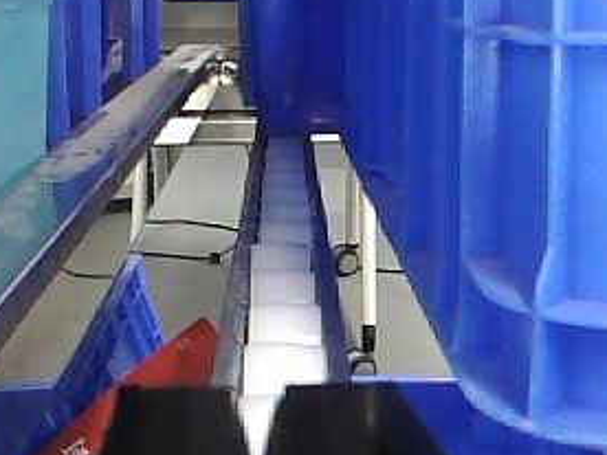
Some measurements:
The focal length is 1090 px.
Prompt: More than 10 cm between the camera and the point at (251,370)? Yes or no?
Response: Yes.

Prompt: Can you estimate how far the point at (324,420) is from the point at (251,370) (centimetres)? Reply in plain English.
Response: distance from the point at (251,370) to the point at (324,420) is roughly 23.8 cm

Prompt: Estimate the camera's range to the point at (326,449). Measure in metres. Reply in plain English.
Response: In this image, the depth of the point at (326,449) is roughly 0.099 m.

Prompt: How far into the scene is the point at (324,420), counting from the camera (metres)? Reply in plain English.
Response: The camera is separated from the point at (324,420) by 0.103 m.

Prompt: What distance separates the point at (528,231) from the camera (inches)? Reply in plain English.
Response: From the viewpoint of this photo, the point at (528,231) is 9.6 in away.

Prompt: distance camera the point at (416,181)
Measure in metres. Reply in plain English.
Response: The distance between the lens and the point at (416,181) is 0.354 m.

